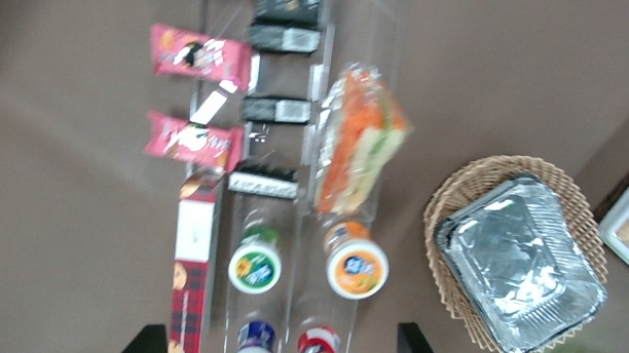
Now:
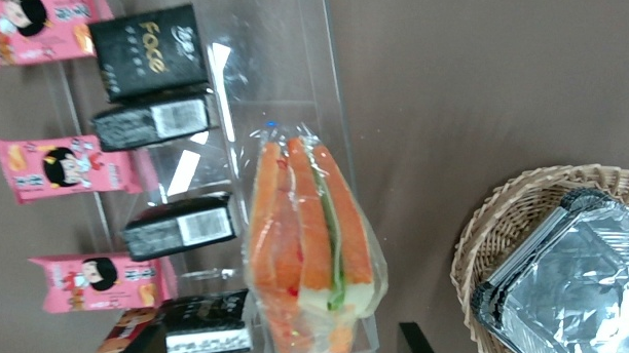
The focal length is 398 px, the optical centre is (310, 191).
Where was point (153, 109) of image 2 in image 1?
[287, 30]
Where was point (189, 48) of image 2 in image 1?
[311, 2]
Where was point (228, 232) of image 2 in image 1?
[304, 119]
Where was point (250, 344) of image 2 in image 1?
[295, 196]
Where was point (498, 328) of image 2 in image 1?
[448, 248]
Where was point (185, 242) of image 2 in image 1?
[276, 118]
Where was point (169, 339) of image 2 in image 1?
[245, 177]
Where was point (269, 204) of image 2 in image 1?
[353, 92]
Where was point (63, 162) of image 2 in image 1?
[195, 53]
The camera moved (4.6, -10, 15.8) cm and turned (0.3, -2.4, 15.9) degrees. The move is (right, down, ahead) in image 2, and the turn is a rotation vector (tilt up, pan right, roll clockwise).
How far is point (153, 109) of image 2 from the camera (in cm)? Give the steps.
In image 1: (287, 30)
Lens distortion: small
Corrected for the turn = (287, 30) rotated by (-0.3, 2.4, -15.9) degrees = (261, 43)
Disparity in x = 261 - 153 = 108 px
Pixels from centre = 261 - 310 = -49 px
Depth = (focal length · move right - pixels from centre · move ahead) / disparity = (398 · 4.6 - (-49) · 15.8) / 108 = (1830.8 - (-774.2)) / 108 = 2605 / 108 = 24.1 cm
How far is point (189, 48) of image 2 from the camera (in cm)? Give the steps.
In image 1: (311, 2)
Lens distortion: small
Corrected for the turn = (311, 2) rotated by (-0.3, 2.4, -15.9) degrees = (276, 9)
Disparity in x = 276 - 189 = 87 px
Pixels from centre = 276 - 310 = -34 px
Depth = (focal length · move right - pixels from centre · move ahead) / disparity = (398 · 4.6 - (-34) · 15.8) / 87 = (1830.8 - (-537.2)) / 87 = 2368 / 87 = 27.2 cm
